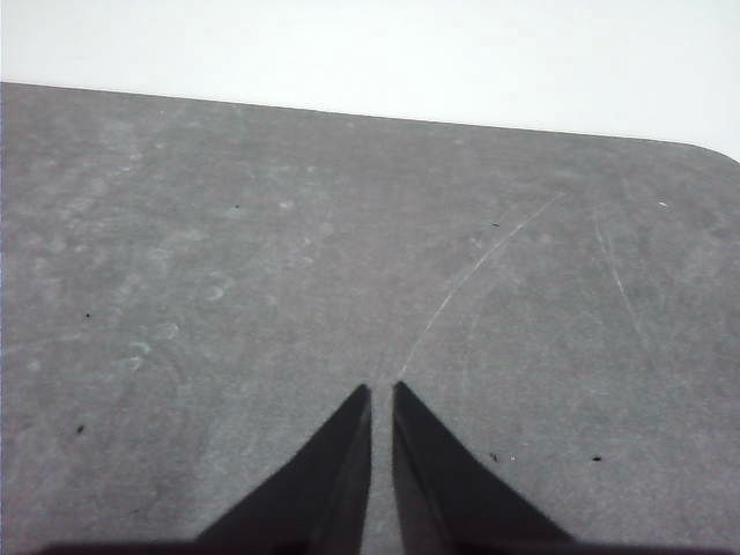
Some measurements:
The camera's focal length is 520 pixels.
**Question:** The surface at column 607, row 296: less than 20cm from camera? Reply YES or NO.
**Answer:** NO

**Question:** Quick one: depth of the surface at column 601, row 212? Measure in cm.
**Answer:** ~51.9cm

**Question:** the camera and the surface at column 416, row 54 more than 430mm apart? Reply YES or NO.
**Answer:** YES

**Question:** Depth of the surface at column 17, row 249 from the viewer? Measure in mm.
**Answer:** ~359mm

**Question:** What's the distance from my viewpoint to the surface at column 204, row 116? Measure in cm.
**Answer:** ~62.4cm

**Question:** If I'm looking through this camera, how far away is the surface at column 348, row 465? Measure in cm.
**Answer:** ~8.6cm

